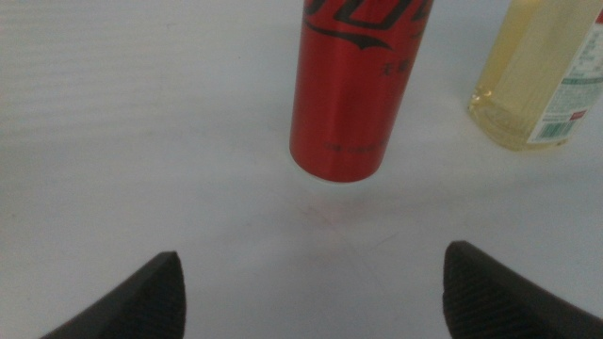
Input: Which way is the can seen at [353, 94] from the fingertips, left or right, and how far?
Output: Right 0.8 inches
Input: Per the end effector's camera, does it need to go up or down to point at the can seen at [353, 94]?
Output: Up
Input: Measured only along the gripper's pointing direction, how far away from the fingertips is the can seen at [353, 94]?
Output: ~3.9 inches
